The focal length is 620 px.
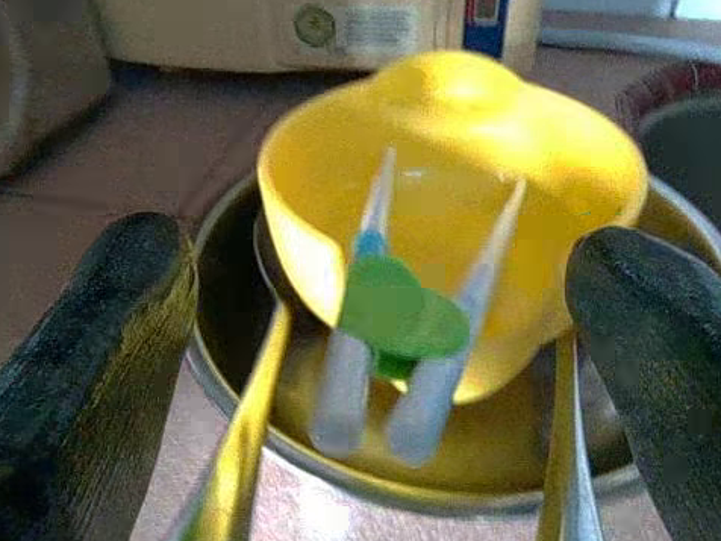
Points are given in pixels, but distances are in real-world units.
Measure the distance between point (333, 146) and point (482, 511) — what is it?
4.88 inches

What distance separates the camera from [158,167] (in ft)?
0.91

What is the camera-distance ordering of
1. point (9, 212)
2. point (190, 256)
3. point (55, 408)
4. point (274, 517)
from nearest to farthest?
point (55, 408) < point (190, 256) < point (274, 517) < point (9, 212)

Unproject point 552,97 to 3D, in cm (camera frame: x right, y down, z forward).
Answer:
(6.3, -5.7, 20.0)

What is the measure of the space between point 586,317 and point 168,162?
0.743 feet

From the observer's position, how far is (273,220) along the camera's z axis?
0.534ft

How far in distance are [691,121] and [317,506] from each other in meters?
0.31

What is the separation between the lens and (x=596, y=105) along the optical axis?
0.31 m

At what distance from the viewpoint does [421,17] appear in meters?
0.27

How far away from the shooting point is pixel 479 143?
0.722 ft

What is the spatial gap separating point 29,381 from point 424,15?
24.9cm

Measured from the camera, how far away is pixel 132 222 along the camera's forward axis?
0.10m

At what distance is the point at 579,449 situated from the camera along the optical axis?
138 mm

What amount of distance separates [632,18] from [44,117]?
0.36 meters

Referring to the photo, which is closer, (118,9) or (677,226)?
(677,226)

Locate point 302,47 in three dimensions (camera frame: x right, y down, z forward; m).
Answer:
(-0.028, -0.106, 0.288)

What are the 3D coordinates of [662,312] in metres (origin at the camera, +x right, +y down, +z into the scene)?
(0.038, 0.005, 0.078)

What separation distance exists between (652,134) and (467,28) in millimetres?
132

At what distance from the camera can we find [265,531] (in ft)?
0.50

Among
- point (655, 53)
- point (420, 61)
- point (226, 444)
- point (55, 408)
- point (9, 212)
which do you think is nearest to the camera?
point (55, 408)

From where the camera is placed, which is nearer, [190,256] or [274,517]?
[190,256]

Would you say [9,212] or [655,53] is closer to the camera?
[9,212]

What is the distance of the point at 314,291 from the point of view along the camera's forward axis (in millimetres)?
157
